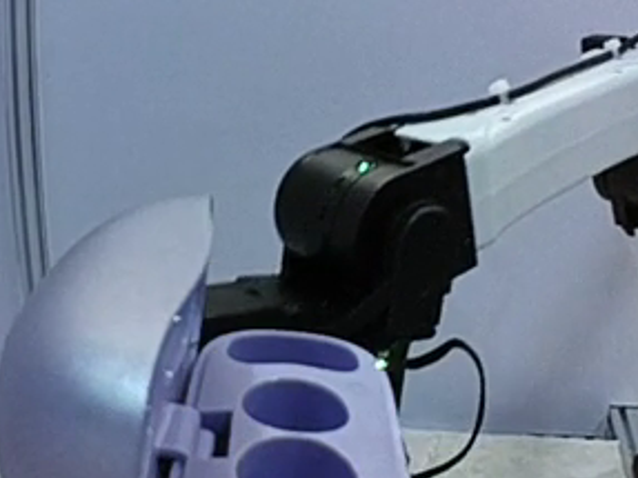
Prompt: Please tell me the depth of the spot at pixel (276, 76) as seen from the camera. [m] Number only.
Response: 0.825

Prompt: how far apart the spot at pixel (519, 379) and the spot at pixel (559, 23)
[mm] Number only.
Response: 405

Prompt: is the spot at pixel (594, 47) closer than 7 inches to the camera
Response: no

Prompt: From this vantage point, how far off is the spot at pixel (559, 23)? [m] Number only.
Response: 0.743

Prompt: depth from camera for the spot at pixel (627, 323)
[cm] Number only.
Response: 81.9

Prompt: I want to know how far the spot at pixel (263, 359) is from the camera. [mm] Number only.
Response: 102

